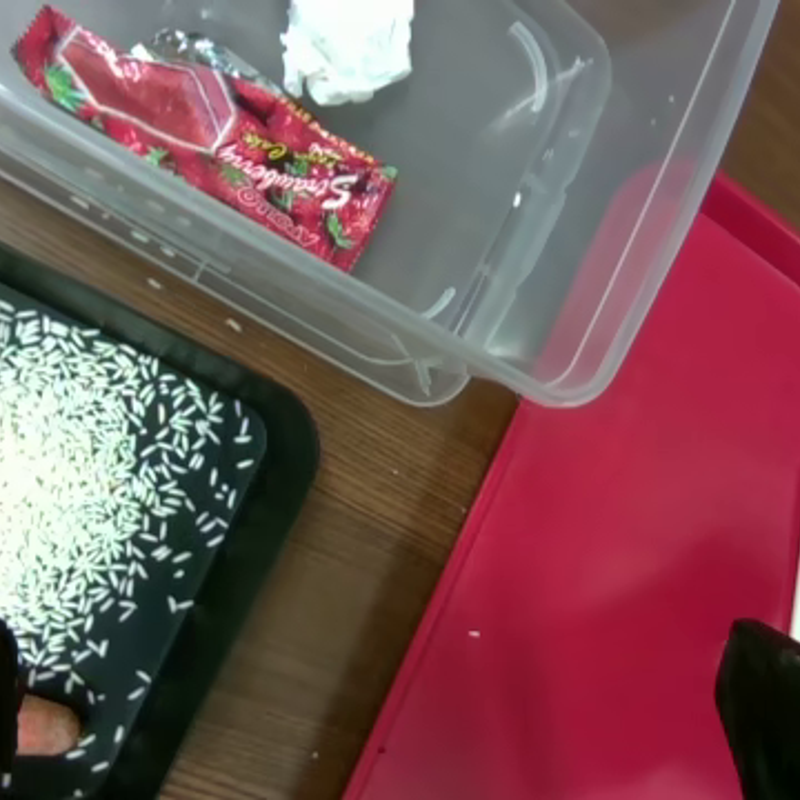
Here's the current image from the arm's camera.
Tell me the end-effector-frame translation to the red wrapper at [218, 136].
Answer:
0.057 m to the left, then 0.043 m up, then 0.209 m forward.
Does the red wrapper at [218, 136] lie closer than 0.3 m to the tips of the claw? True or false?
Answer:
True.
